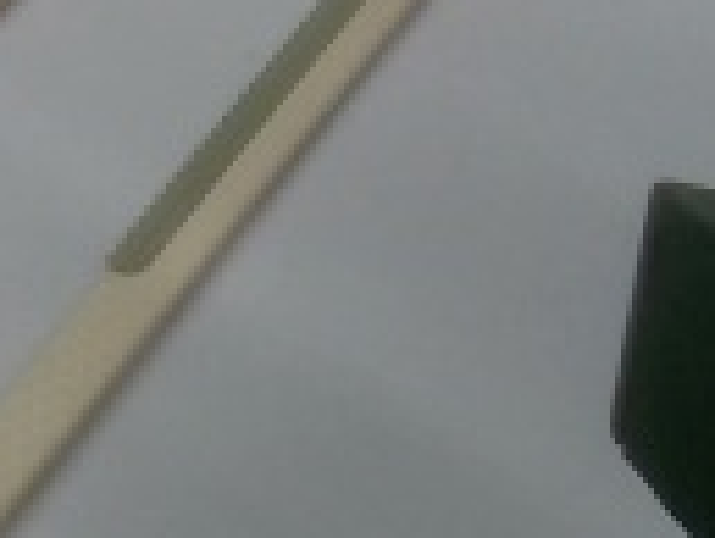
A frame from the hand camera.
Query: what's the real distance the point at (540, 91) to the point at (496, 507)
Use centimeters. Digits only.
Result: 6.7
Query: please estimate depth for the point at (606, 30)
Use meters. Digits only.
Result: 0.207
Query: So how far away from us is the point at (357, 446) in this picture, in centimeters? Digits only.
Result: 17.3
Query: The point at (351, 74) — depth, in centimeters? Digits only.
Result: 19.9
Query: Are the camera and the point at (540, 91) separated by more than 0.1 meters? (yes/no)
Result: yes
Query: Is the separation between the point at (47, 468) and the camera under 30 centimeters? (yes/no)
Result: yes
